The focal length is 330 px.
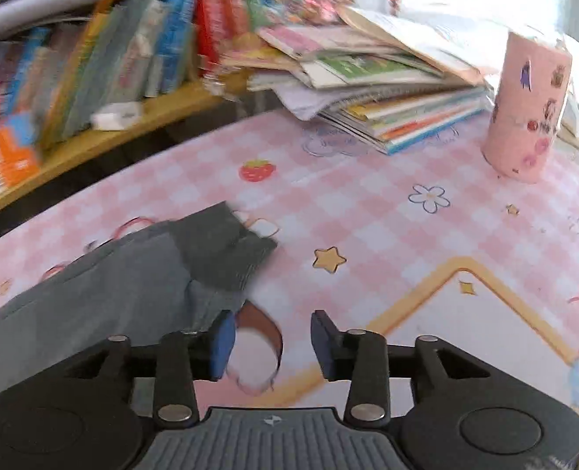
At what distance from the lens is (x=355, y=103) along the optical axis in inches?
13.20

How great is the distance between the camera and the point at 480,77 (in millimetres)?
294

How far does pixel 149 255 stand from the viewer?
0.811 feet

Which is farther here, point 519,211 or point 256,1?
point 256,1

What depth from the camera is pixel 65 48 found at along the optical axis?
302mm

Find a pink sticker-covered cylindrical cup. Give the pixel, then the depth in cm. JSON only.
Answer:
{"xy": [527, 106], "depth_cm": 24.8}

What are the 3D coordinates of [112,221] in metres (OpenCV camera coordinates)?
(-0.178, -0.014, 0.296)

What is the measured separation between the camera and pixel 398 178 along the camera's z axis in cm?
31.3

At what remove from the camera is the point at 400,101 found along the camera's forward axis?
1.104 feet

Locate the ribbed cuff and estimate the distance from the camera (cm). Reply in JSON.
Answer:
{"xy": [229, 251], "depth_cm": 25.3}

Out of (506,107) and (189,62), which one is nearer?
(506,107)

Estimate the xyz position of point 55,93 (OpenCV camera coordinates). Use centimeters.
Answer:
(-30.6, -19.1, 32.2)

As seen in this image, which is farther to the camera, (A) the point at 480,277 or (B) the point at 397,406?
(A) the point at 480,277

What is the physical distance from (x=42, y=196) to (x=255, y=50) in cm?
36.7

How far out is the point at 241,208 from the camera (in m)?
0.29

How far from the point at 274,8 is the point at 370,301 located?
43.2 cm

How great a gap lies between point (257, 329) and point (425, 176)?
226 mm

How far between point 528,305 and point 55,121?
561 millimetres

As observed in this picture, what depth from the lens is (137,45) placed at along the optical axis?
36.0 cm
